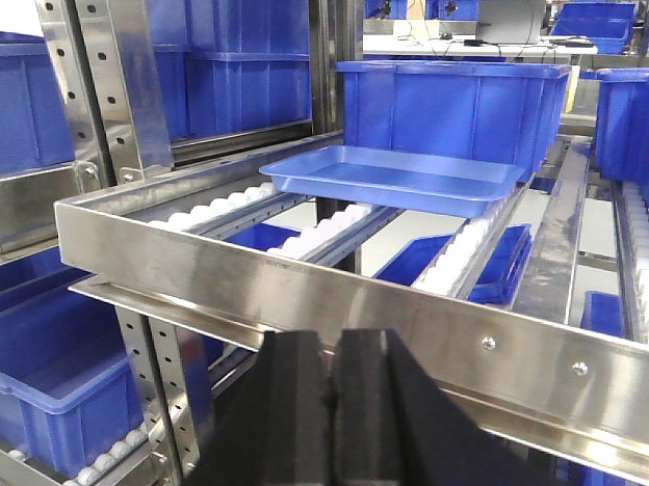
Q: What's the length of the vector from point (96, 174) to the steel rack near (337, 305)? (Unit: centimeters)
A: 41.4
Q: Does the steel rack near (337, 305) sit beyond the 30 centimetres mark from the camera? Yes or no?
A: yes
Q: Guess how far point (164, 463) is from the lens. (Unit: centimeters)
A: 88.0
Q: I need the depth offset of point (308, 12) relative to point (264, 190), please. (Unit: centimeters)
A: 32.2
Q: I'd like the distance from the camera to point (159, 394). (Unit: centimeters)
A: 81.1
Q: Could you check if point (96, 174) is closer to the camera than 49 centimetres? Yes or no?
A: no
Q: Depth of point (97, 15) from the viewer? (Unit: centimeters)
A: 57.0
